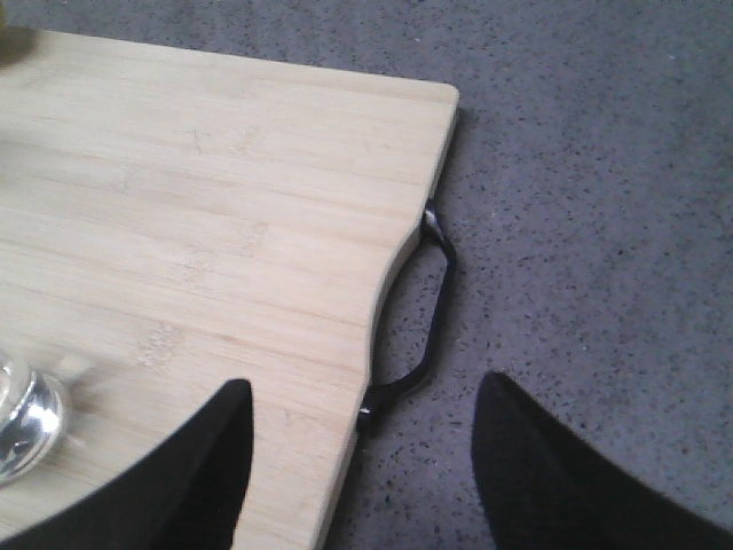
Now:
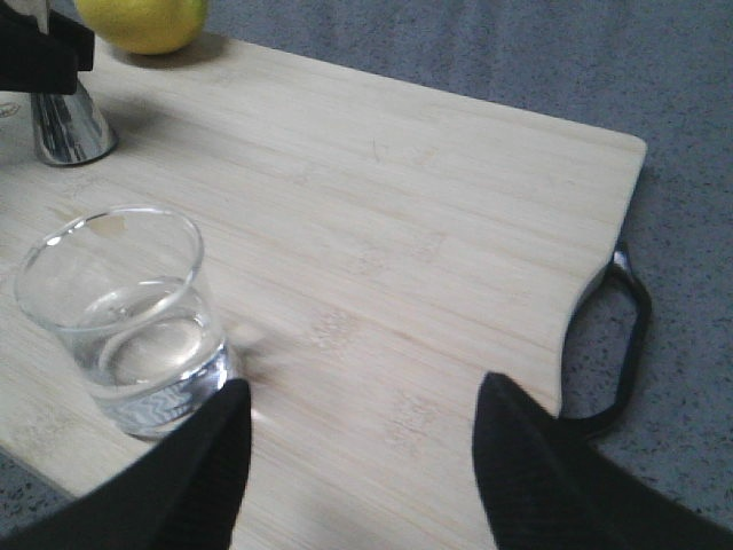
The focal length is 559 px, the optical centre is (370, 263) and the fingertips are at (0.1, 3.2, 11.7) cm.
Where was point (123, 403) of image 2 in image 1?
out of view
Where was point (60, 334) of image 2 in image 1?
out of view
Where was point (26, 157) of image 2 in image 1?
out of view
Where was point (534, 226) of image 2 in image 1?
[350, 200]
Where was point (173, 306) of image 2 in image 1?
out of view
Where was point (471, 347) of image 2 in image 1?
[290, 337]
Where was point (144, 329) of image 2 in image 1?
out of view
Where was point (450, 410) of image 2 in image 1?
[268, 403]
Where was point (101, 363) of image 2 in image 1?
out of view
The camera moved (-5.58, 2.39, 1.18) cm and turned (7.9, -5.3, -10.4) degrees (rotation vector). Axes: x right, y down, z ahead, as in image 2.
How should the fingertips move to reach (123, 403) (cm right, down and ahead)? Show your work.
Match in image 1: out of view, so can't triangulate
Estimated depth ≈ 16.6 cm
Right of the camera = (x - centre x) · depth / focal length = (123 - 370) · 16.6 / 559 = -7.3 cm
Down from the camera = (y - centre y) · depth / focal length = (403 - 263) · 16.6 / 559 = 4.2 cm
Offset = (right, down, depth) - fingertips = (-7.3, 4.2, 16.6) - (0.1, 3.2, 11.7) = (-7.4, 1.0, 4.9) cm
Is that point where the fingertips would close? no
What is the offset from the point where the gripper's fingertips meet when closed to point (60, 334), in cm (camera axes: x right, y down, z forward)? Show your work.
Match in image 1: out of view, so can't triangulate
Estimated depth ≈ 14.2 cm
Right of the camera = (x - centre x) · depth / focal length = (60 - 370) · 14.2 / 559 = -7.9 cm
Down from the camera = (y - centre y) · depth / focal length = (334 - 263) · 14.2 / 559 = 1.8 cm
Offset = (right, down, depth) - fingertips = (-7.9, 1.8, 14.2) - (0.1, 3.2, 11.7) = (-8.0, -1.4, 2.5) cm
Is that point where the fingertips would close? no
